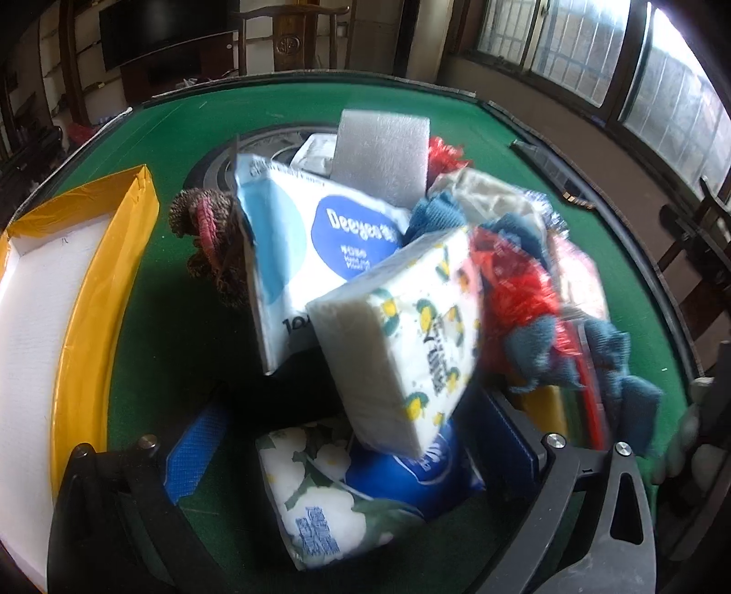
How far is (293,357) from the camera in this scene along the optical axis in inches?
3.07

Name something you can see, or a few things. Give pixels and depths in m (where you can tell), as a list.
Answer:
- red plastic bag (511, 283): 0.095 m
- blue-and-white Deeyeo wipes pack (310, 237): 0.092 m
- white foam block (381, 155): 0.182 m
- yellow-rimmed tray (100, 292)
- green felt table (173, 338): 0.129 m
- floral tissue pack (329, 493): 0.076 m

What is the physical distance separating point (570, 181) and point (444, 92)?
37.5 cm

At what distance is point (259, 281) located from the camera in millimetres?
77

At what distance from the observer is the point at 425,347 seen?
0.07 metres

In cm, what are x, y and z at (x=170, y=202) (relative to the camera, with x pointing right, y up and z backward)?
(-15.2, 8.3, -19.2)

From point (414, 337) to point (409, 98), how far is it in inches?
21.39

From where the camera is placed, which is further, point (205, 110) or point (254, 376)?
point (205, 110)

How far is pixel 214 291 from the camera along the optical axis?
0.15m

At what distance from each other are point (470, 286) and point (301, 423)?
0.292 ft

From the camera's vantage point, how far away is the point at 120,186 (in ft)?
0.51

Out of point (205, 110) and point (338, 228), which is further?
point (205, 110)

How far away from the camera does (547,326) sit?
0.09m

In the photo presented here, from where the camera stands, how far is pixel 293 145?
0.25 metres

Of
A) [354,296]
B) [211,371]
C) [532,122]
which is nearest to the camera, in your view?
[354,296]

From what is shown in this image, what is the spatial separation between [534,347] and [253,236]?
0.10 metres

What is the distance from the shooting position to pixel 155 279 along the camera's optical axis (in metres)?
0.15

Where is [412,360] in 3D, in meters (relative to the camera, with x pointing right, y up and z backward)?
(0.015, -0.014, -0.067)
